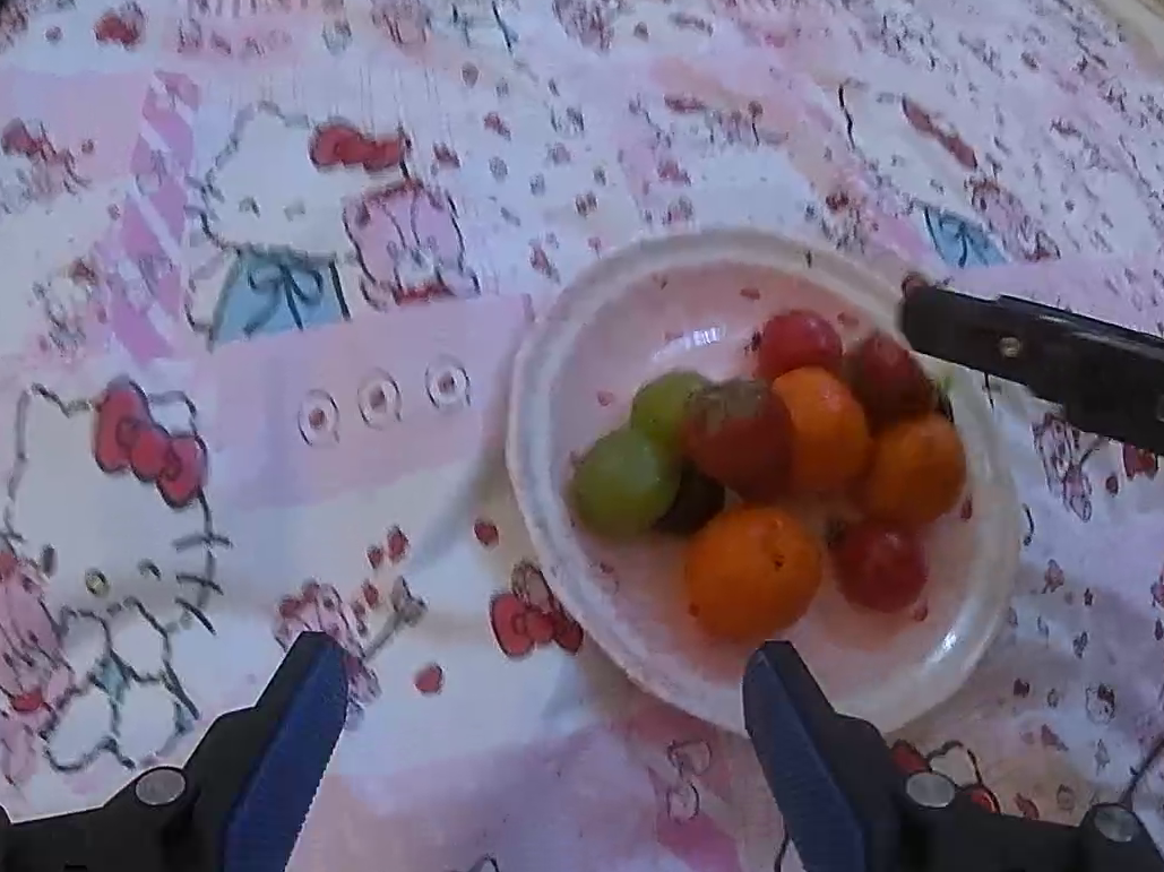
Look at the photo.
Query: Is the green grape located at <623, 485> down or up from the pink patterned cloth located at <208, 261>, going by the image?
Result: down
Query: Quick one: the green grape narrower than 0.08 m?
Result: yes
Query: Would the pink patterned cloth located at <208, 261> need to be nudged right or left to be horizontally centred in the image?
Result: right
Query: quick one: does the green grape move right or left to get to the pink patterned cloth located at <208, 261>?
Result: left
